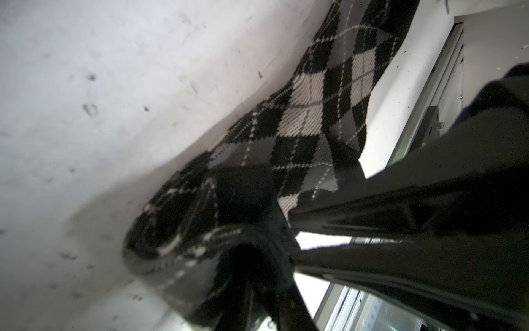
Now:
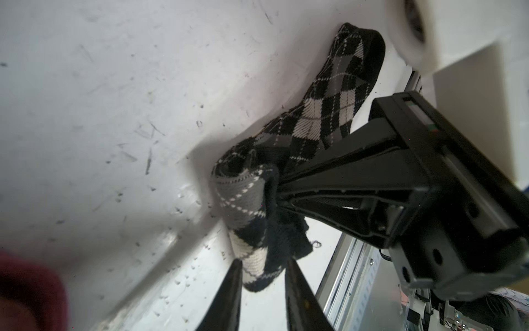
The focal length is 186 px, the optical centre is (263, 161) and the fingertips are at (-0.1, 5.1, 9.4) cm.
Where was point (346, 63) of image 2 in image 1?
[361, 10]
